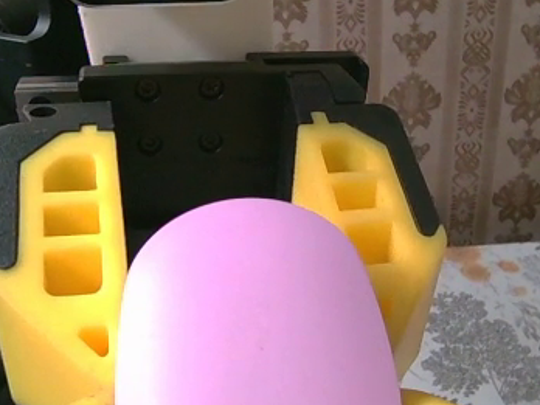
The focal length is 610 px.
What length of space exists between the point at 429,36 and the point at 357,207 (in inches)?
23.59

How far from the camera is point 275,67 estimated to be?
0.16 meters

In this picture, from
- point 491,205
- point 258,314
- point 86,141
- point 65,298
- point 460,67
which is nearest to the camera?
point 258,314

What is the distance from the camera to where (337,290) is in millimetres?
91

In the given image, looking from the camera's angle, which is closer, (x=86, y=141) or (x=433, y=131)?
(x=86, y=141)

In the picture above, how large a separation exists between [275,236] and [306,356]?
0.02 meters

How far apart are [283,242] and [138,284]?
0.02 m

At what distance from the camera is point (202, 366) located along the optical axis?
8.1 centimetres

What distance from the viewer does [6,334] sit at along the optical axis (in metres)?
0.11

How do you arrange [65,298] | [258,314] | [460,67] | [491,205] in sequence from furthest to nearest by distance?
[491,205] → [460,67] → [65,298] → [258,314]

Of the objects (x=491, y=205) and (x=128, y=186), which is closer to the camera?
(x=128, y=186)

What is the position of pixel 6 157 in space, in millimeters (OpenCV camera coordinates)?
(-56, -9, 126)

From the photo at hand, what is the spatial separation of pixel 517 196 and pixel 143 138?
70.9 cm

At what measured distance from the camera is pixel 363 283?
9.4 cm

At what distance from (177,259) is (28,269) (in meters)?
0.04

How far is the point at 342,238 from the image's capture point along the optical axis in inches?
3.82

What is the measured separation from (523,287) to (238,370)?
2.071 feet

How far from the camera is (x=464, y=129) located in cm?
73.3

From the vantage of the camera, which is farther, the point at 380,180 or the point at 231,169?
the point at 231,169

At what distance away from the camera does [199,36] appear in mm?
160

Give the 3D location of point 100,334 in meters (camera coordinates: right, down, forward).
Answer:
(-0.029, 0.023, 0.104)

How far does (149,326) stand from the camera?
3.39 inches

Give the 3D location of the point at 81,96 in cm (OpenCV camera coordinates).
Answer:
(-4.7, -2.6, 15.0)
